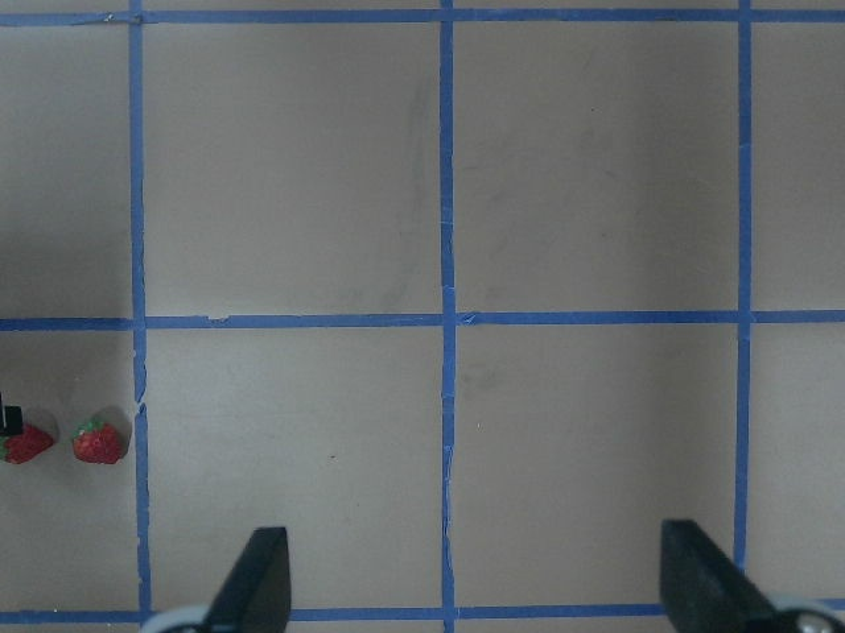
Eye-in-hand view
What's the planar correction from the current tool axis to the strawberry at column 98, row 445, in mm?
left by 263 mm / down by 70 mm
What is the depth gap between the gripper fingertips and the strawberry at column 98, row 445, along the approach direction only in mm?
295 mm
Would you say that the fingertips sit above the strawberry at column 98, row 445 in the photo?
no
